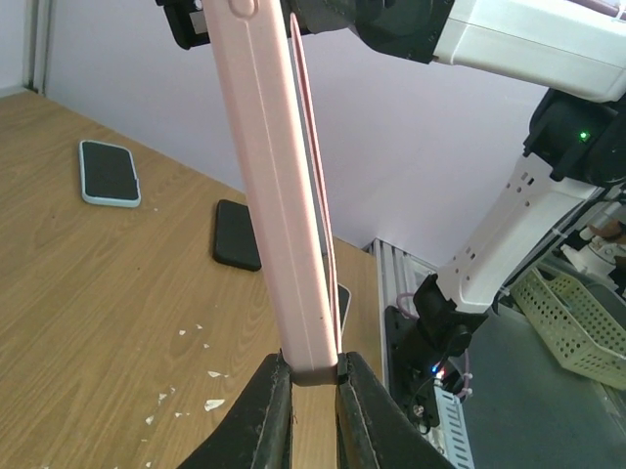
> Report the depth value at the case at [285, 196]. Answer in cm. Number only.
7.0
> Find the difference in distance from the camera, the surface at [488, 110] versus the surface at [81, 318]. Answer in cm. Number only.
27.1
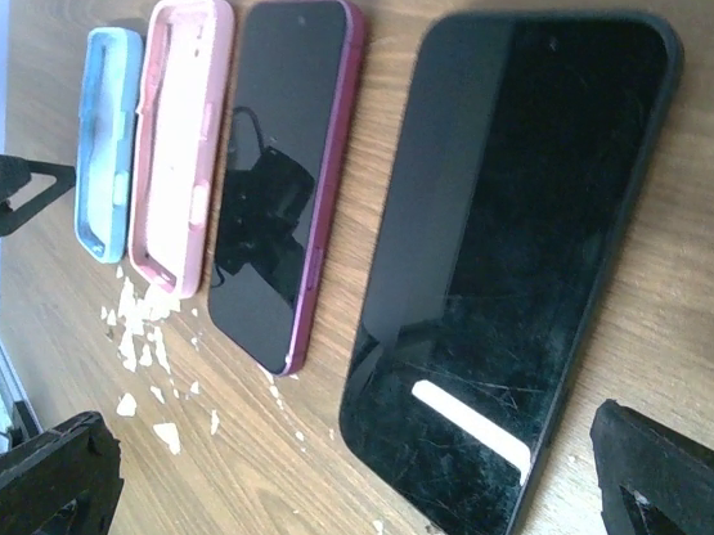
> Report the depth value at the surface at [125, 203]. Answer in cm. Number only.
32.7
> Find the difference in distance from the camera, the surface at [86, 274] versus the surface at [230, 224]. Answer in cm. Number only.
17.0
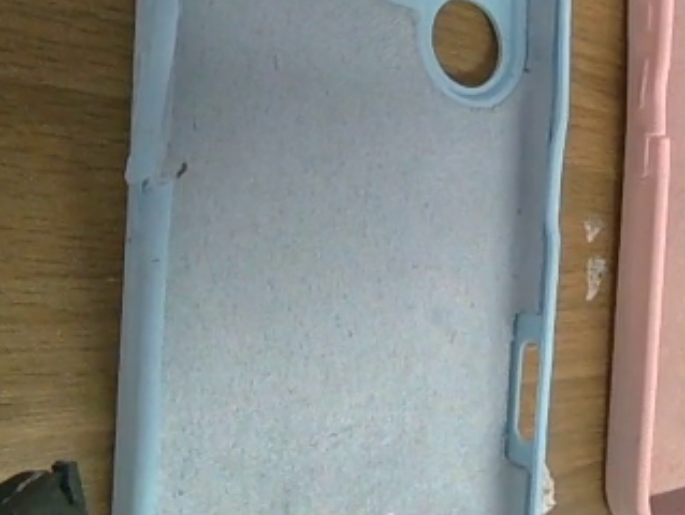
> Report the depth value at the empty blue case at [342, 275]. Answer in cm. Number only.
14.0
